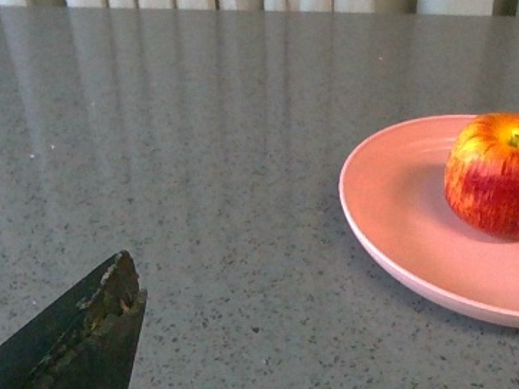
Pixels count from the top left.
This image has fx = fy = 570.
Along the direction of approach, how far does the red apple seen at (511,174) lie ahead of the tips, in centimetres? 17.3 cm
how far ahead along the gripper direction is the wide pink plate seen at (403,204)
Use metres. 0.217 m
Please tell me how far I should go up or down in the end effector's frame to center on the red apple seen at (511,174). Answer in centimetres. 9.7 cm down
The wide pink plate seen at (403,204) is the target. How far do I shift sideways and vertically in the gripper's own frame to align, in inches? 1.8 in right / 5.8 in down
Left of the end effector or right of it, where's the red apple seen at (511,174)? Right
